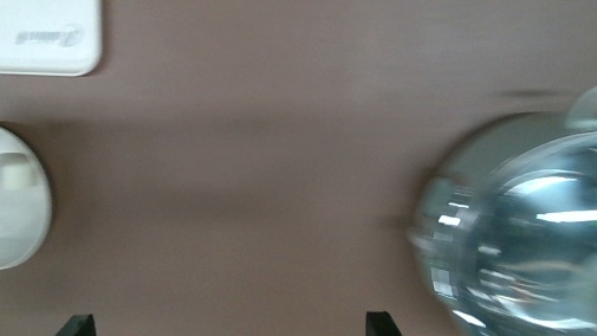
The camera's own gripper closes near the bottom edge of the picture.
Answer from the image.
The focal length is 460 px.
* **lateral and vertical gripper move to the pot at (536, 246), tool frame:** 279 mm right and 61 mm down.
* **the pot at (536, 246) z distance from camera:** 439 mm.
